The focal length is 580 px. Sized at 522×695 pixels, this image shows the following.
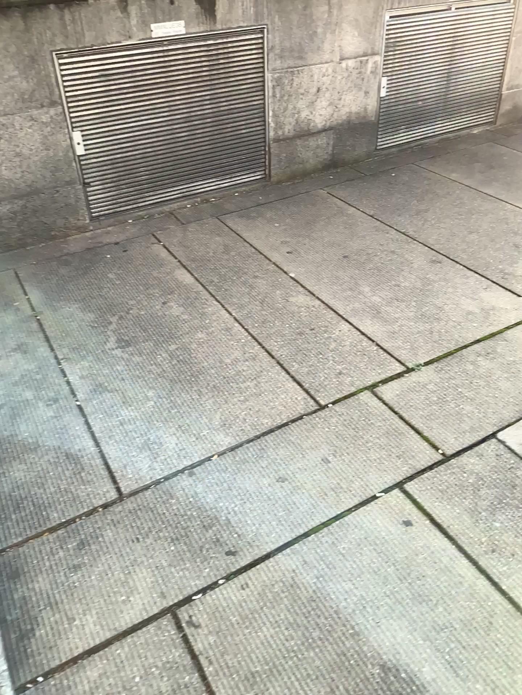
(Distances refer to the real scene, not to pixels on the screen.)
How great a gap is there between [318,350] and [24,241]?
5.97 feet

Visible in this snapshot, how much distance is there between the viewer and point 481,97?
447 centimetres

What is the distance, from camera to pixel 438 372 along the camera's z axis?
215 cm

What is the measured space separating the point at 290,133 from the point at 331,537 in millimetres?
2791

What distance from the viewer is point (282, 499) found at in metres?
1.74

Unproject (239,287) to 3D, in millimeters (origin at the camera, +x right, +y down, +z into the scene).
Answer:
(-97, -246, 2717)

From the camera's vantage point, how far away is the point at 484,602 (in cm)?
146

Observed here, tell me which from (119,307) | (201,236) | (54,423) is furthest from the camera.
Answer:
(201,236)

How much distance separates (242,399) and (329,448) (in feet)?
1.26

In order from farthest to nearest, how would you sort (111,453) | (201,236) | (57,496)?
(201,236), (111,453), (57,496)

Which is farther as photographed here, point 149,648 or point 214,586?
point 214,586

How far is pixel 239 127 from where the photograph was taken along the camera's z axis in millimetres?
3504

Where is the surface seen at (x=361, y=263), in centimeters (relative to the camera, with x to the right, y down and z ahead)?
(51, -38, 287)

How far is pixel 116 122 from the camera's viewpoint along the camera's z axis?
310cm

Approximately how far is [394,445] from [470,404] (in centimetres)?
35

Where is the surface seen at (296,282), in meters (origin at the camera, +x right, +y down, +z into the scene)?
(0.17, -0.27, 2.74)

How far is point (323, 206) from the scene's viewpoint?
11.3 ft

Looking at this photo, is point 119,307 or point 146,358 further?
point 119,307

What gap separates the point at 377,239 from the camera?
3.08 meters

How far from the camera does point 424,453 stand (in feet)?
6.09

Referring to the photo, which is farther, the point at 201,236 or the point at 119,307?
the point at 201,236

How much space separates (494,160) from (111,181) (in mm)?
2563

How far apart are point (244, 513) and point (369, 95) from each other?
10.2 ft
